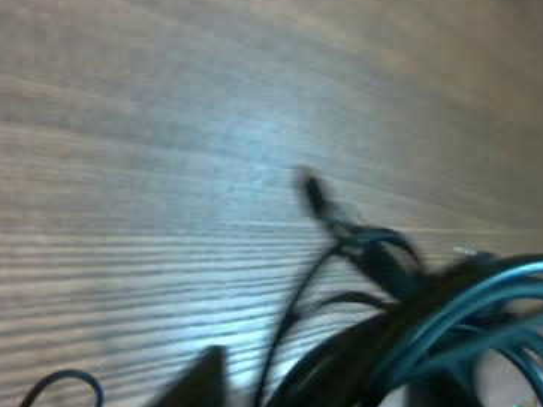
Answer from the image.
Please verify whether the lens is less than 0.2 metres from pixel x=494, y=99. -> No
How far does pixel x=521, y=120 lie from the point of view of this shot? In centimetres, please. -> Approximately 49.4 centimetres.
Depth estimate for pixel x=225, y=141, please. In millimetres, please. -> The depth is 277 millimetres.
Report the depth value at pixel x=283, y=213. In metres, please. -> Looks like 0.317 metres.
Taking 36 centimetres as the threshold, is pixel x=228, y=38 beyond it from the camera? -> No
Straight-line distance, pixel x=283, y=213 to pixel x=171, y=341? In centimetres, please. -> approx 10.3 centimetres
